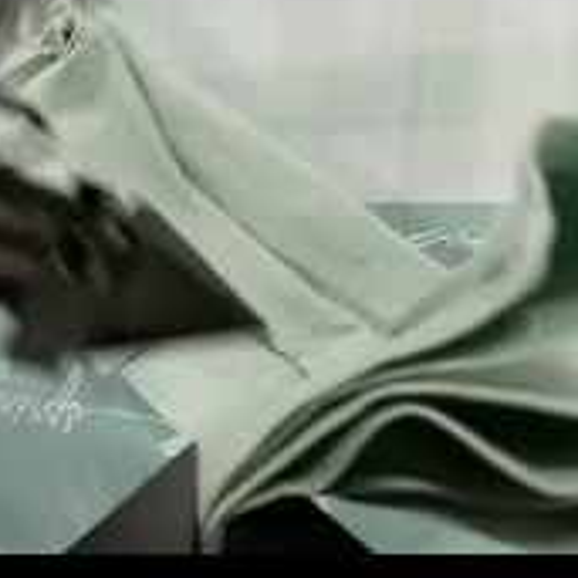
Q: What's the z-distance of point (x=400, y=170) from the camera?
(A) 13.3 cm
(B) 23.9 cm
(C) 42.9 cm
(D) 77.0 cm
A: C
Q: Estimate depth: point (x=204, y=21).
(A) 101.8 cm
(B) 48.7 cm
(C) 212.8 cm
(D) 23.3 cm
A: B
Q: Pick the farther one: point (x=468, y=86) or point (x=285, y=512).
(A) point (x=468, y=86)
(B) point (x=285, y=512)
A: A
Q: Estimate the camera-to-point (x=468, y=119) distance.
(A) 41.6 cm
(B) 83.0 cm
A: A
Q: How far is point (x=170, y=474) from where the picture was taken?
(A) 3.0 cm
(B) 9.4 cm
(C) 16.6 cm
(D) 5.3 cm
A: C
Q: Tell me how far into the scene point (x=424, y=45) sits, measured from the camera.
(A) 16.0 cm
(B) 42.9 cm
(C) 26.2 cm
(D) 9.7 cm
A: B
